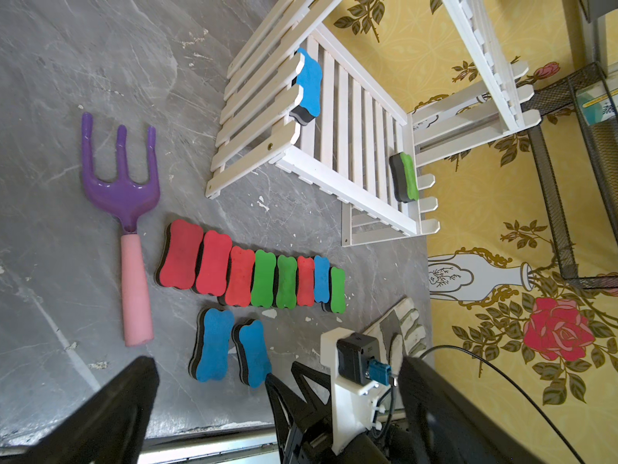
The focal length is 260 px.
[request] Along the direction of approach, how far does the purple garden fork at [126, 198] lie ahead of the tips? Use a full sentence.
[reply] The purple garden fork at [126, 198] lies ahead of the gripper tips, along the gripper axis, by 19.5 cm.
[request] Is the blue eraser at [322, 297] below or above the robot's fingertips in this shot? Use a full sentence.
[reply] In the shot, the blue eraser at [322, 297] is above the robot's fingertips.
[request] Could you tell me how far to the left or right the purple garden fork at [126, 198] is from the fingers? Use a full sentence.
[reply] Seen from the wrist camera, the purple garden fork at [126, 198] is offset from the fingertips by 15.6 cm left.
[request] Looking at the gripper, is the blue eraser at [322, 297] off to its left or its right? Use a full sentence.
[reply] In the photo, the blue eraser at [322, 297] is found to the right of the gripper.
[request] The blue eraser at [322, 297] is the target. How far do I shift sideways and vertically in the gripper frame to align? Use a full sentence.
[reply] Aligning the claw with the blue eraser at [322, 297] in the end effector's frame takes 8.1 cm right and 20.0 cm down.
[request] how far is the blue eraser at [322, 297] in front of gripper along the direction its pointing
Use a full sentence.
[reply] The blue eraser at [322, 297] lies ahead of the gripper tips, along the gripper axis, by 26.4 cm.
